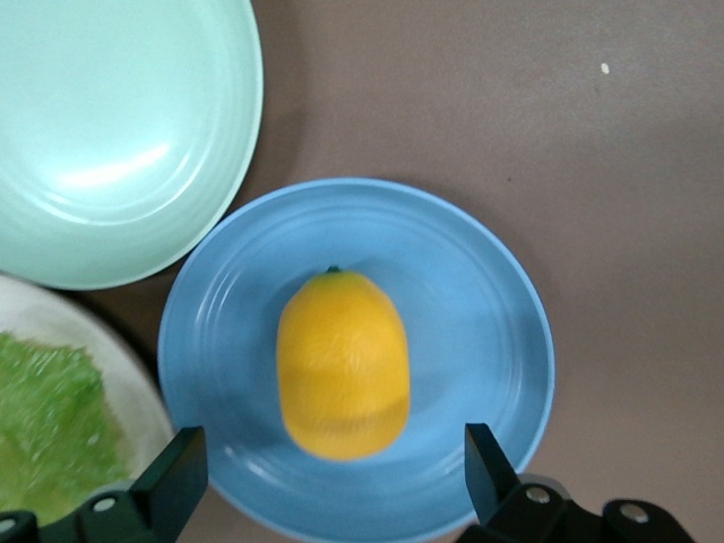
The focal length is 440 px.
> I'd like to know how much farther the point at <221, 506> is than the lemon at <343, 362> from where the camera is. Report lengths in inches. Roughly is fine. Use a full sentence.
How much farther the point at <221, 506> is than the lemon at <343, 362> from the camera: 3 in.
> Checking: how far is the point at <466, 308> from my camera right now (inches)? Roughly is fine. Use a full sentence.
The point at <466, 308> appears at a camera distance of 8 in.
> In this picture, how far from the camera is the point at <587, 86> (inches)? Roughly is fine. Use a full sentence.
The point at <587, 86> appears at a camera distance of 8 in.
